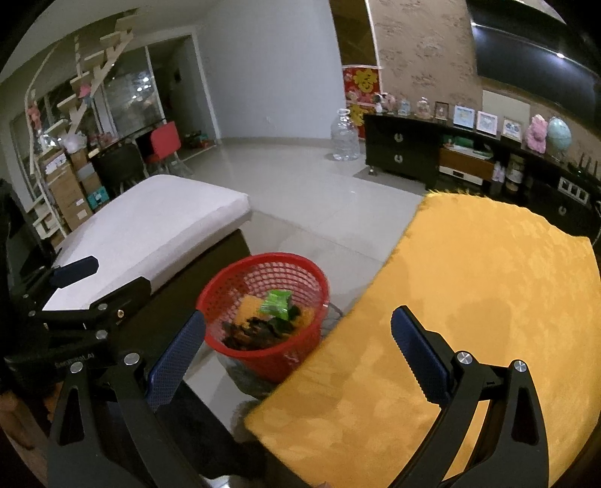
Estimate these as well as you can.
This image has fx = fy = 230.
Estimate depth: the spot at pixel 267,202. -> Somewhere near 151.0 cm.
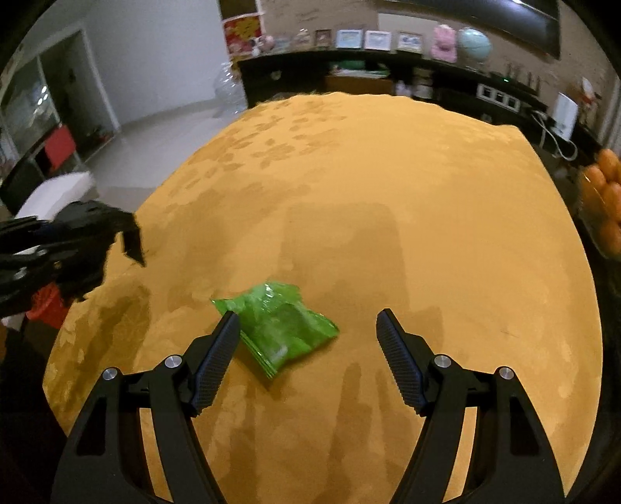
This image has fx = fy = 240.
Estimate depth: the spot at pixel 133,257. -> Somewhere near 16.1 cm.
